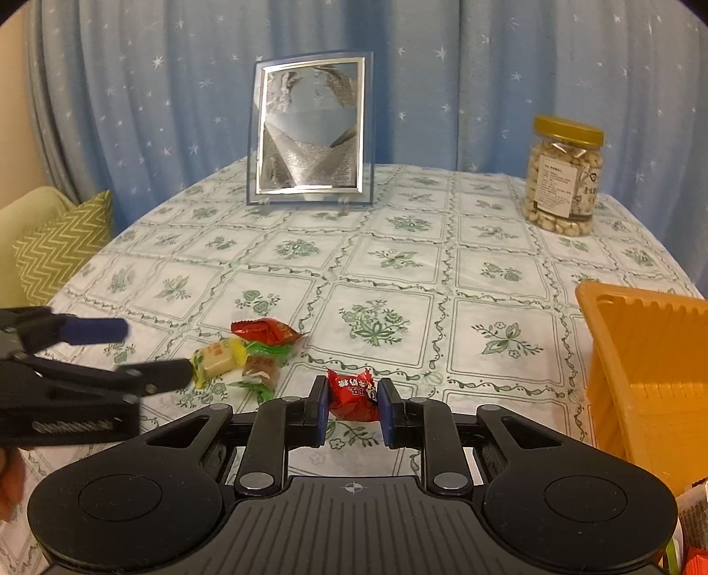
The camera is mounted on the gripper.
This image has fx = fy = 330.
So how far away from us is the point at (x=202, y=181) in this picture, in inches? about 22.6 inches
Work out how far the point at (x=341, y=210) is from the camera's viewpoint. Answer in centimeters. about 40.4 centimeters
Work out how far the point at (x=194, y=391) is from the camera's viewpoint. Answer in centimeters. about 20.2 centimeters
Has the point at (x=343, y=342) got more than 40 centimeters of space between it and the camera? nope
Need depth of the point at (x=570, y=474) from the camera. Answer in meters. about 0.051 meters
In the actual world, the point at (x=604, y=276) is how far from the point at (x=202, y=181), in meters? about 0.669 meters
